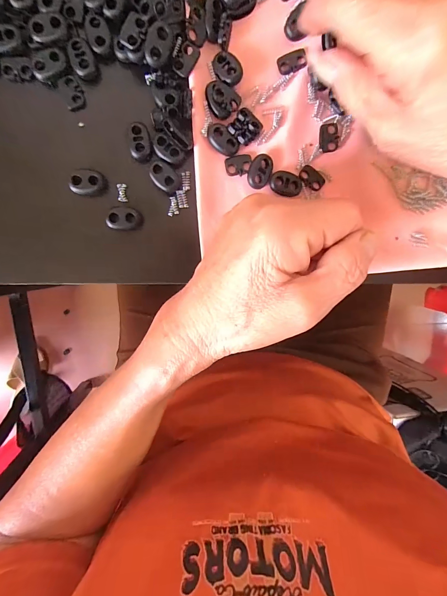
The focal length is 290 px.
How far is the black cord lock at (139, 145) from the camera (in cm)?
18.4
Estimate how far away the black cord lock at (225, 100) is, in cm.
18.0
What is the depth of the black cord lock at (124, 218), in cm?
18.7
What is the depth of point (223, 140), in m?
0.182
